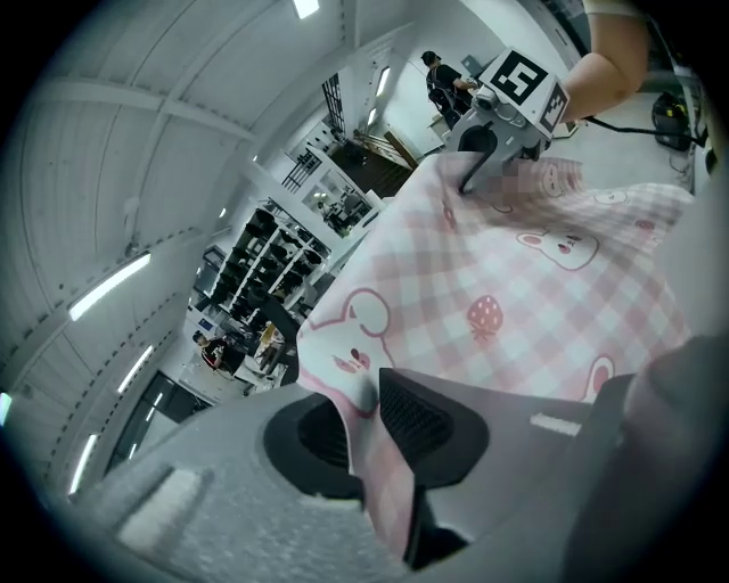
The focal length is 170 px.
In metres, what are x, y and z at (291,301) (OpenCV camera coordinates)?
(-1.148, 0.205, 2.483)

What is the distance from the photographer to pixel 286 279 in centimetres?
245.2

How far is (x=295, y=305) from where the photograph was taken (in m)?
2.37

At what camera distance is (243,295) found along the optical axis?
2.42 m

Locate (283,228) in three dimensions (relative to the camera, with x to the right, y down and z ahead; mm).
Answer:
(-1061, -758, 1996)

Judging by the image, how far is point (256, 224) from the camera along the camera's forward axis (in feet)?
6.36

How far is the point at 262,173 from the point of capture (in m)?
2.01

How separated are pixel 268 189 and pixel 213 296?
196.9 centimetres

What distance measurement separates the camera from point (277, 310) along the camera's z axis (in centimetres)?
122.8

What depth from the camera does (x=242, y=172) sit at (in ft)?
6.29

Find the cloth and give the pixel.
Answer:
(375, 456)

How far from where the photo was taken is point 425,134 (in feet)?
12.56

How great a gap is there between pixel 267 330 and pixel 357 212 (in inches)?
126.51
